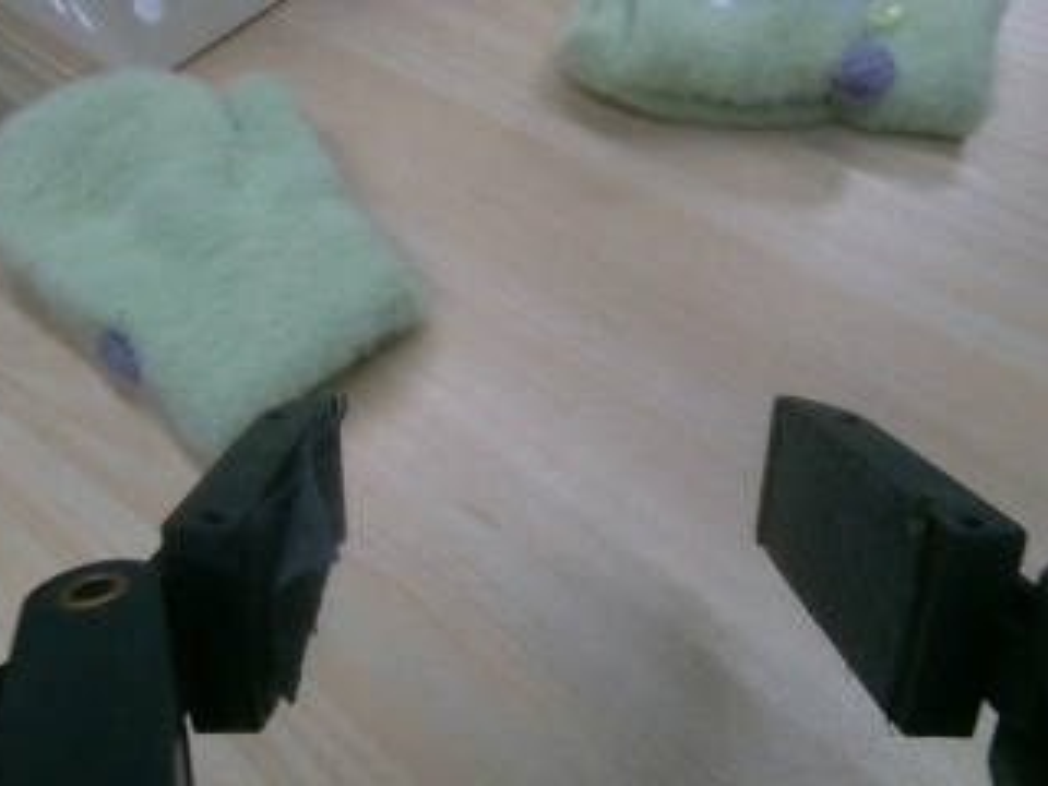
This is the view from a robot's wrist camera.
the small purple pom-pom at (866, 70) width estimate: 15 millimeters
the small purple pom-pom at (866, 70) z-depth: 174 millimeters
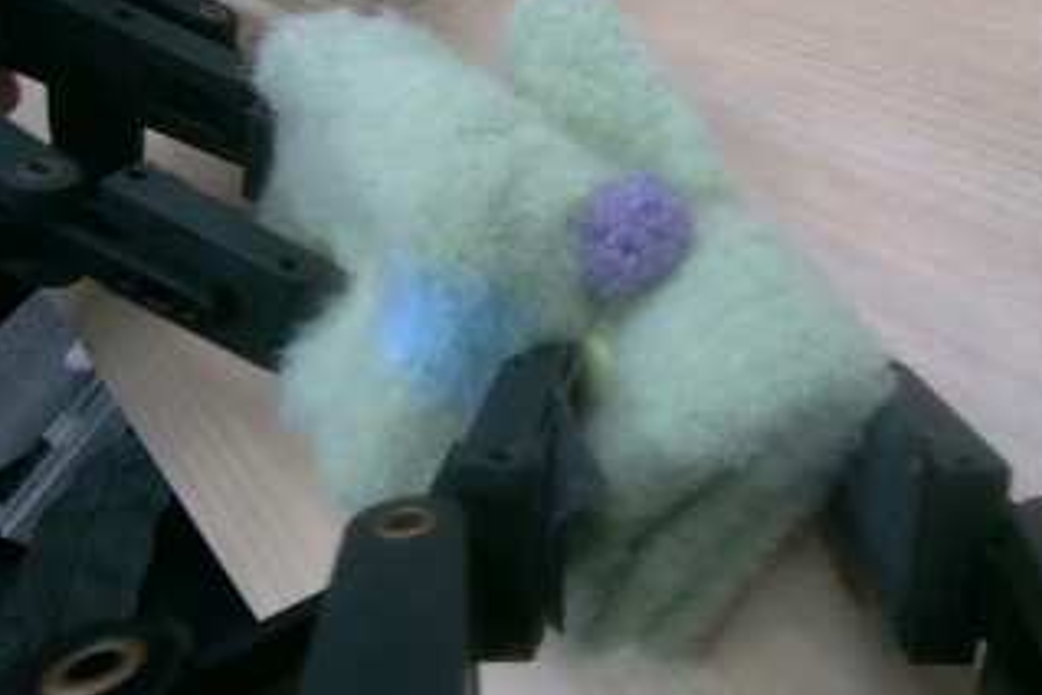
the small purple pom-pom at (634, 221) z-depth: 90 millimeters
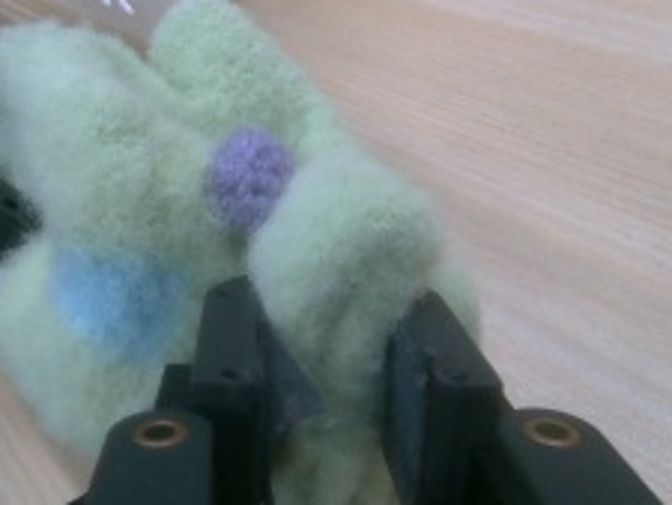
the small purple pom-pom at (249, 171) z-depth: 94 millimeters
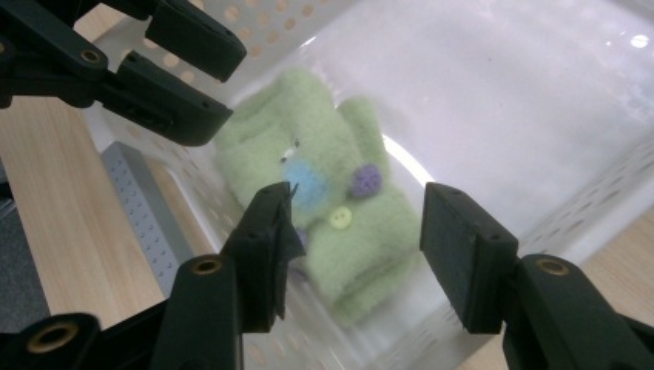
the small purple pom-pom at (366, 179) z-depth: 154 millimeters
